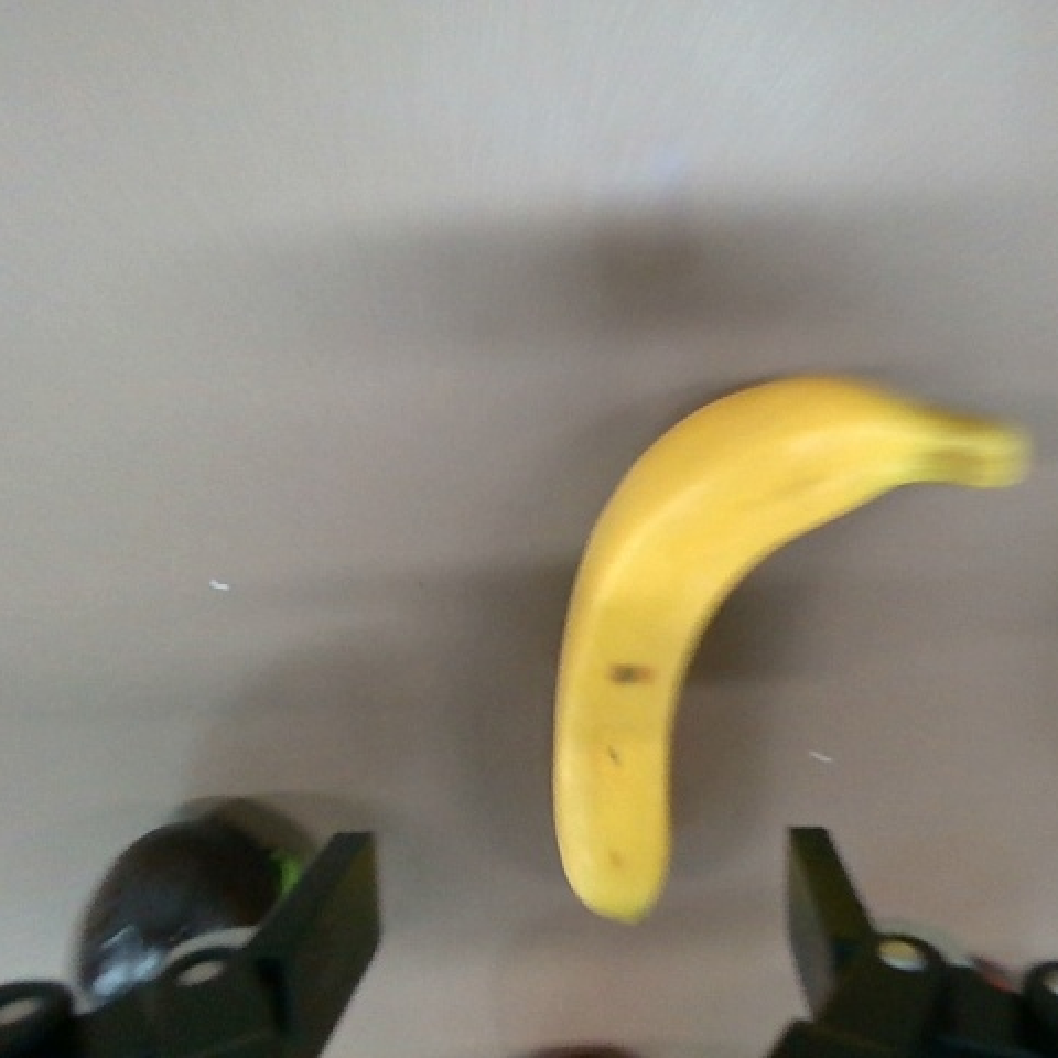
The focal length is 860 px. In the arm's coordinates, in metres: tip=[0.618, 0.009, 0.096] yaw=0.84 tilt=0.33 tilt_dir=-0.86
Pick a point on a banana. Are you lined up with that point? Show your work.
Banana: pixel (781, 457)
Where the gripper would land: (610, 673)
Gap right in the image ≈ 0.043 m
Gap up in the image ≈ 0.057 m
Image right, in the arm's axes = (cos(yaw), sin(yaw)) = (cos(0.84), sin(0.84)) = (0.667, 0.745)
Image up, in the arm's axes = (-sin(yaw), cos(yaw)) = (-0.745, 0.667)
Move = gap right × image right + gap up × image up = 0.043 × (0.667, 0.745) + 0.057 × (-0.745, 0.667) = (-0.014, 0.070) m
Goal = tip + move = (0.618, 0.009) + (-0.014, 0.070) = (0.604, 0.079) m
Length of the move = √((-0.014)² + 0.070²) = 0.071 m
Lined up (within 0.02 m)? 0.071 ≥ 0.02, so no
